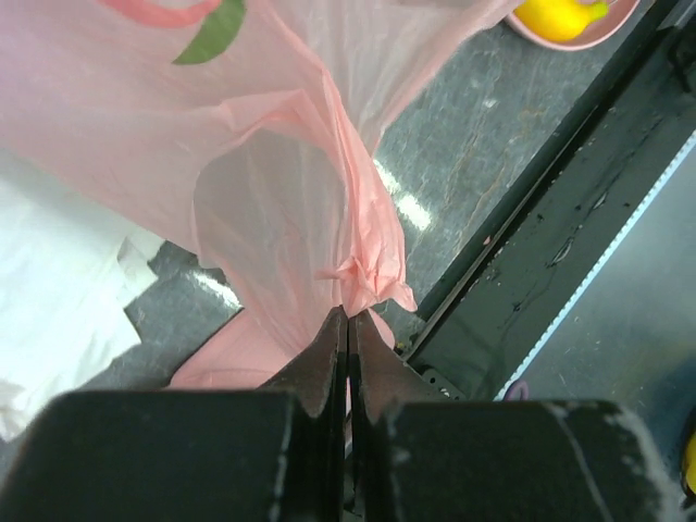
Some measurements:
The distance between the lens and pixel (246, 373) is 12.3 inches.
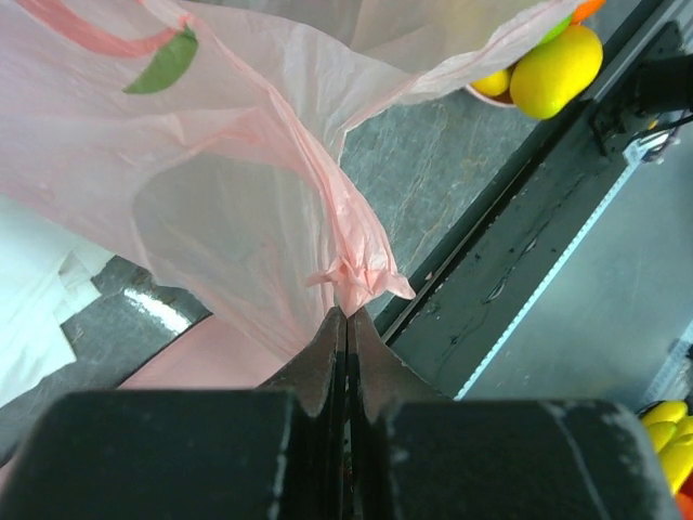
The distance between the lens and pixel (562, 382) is 22.6 inches.
